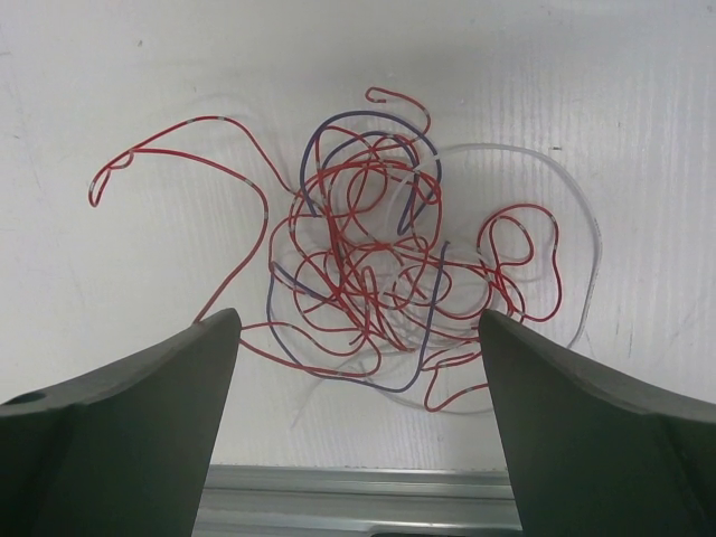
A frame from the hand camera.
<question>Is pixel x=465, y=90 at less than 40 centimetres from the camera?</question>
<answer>Yes</answer>
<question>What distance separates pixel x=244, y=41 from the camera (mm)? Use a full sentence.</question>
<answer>Pixel x=244, y=41 sits 214 millimetres from the camera.</answer>
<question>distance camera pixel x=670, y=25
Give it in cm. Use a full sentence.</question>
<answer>Pixel x=670, y=25 has a depth from the camera of 18.1 centimetres.</answer>
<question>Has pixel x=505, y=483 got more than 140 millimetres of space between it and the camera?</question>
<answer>Yes</answer>
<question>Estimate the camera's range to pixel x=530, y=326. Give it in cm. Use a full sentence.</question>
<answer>Along the camera's viewing axis, pixel x=530, y=326 is 22.9 centimetres out.</answer>
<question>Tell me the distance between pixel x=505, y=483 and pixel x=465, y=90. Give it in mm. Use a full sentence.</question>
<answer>Going straight from pixel x=505, y=483 to pixel x=465, y=90 covers 222 millimetres.</answer>
